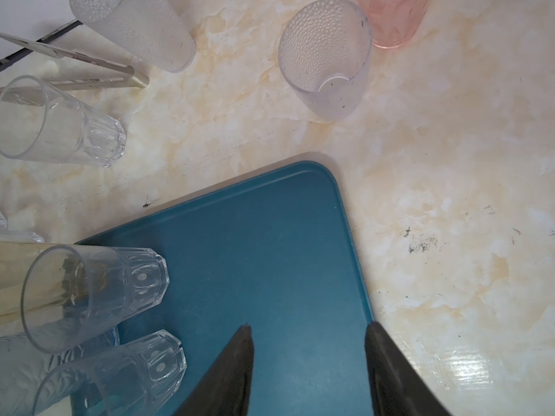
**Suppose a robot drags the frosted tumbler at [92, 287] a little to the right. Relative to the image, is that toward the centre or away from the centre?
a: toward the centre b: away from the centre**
a

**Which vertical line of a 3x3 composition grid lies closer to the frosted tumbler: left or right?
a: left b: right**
a

